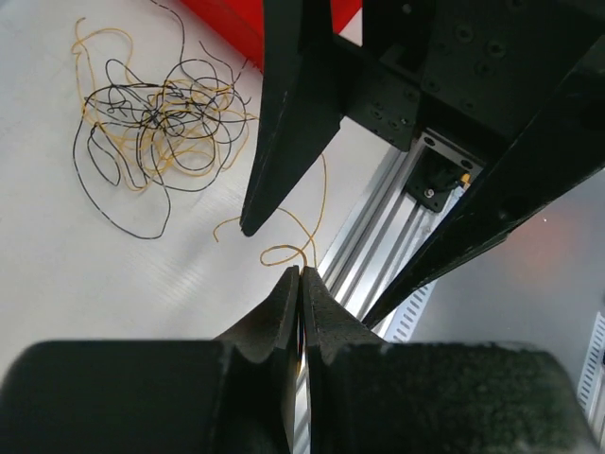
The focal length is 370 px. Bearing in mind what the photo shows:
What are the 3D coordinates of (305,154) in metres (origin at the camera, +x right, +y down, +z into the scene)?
(0.001, -0.037, 0.178)

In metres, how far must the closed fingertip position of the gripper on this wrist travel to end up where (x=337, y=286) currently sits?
0.342

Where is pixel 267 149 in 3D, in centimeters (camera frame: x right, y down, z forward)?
(-1.5, -3.5, 15.5)

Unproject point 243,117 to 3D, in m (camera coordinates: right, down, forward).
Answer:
(-0.078, -0.147, 0.472)

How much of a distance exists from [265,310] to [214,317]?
0.343 metres

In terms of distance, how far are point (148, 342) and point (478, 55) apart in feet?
0.397

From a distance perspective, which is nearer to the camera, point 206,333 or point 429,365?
point 429,365

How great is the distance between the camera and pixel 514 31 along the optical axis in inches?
3.87

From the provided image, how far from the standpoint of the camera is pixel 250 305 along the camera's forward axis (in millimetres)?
437

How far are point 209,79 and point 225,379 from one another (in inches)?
19.27

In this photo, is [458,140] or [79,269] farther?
[79,269]

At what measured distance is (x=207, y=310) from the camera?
0.418 m

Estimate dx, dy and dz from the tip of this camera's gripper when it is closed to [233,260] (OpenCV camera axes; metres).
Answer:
(-0.083, 0.015, 0.288)

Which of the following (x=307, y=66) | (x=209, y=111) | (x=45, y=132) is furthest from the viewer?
(x=209, y=111)

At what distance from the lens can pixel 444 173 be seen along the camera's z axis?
56.3 centimetres

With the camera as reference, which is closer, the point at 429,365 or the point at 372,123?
the point at 429,365

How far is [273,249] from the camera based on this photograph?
459 millimetres

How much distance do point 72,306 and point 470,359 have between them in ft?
1.387

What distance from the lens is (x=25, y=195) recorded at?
369 mm

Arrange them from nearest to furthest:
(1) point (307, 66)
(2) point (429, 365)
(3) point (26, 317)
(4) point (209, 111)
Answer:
(2) point (429, 365) < (1) point (307, 66) < (3) point (26, 317) < (4) point (209, 111)

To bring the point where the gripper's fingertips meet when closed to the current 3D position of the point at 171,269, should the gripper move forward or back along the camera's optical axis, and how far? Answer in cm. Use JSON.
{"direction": "forward", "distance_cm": 26.1}

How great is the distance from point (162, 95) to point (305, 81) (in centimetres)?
35.6

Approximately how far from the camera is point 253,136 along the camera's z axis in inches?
18.62

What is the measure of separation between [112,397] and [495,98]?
0.434 ft

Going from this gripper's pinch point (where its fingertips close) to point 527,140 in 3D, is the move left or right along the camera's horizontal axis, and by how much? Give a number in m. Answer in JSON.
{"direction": "right", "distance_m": 0.063}

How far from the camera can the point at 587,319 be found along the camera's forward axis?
65.4 centimetres

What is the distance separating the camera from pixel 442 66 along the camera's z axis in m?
0.124
